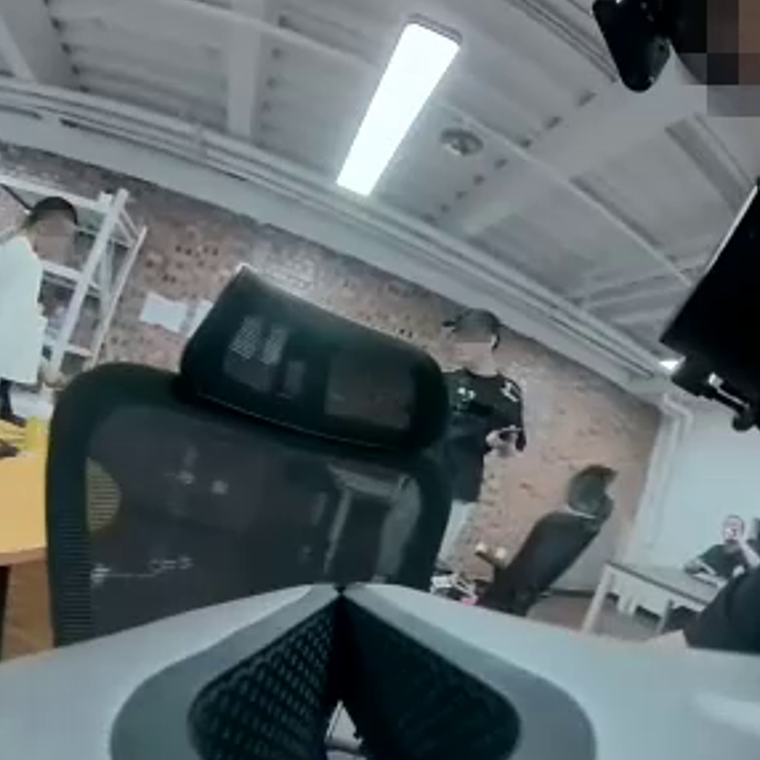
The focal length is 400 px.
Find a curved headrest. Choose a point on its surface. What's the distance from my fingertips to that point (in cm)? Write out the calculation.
Where the fingertips would meet: pixel (351, 565), depth: about 11.0 cm
Curved headrest: pixel (269, 354), depth: about 40.9 cm
Forward = object depth - fingertip depth = 40.9 - 11.0 = 29.9 cm
Right of the fingertips: about -6.3 cm
Down from the fingertips: about -8.0 cm
Total distance = sqrt(forward^2 + right^2 + down^2) = sqrt(29.9^2 + (-6.3)^2 + (-8.0)^2) = 31.6 cm
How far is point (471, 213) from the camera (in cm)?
251.8
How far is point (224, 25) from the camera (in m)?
1.74
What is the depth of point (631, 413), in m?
3.68
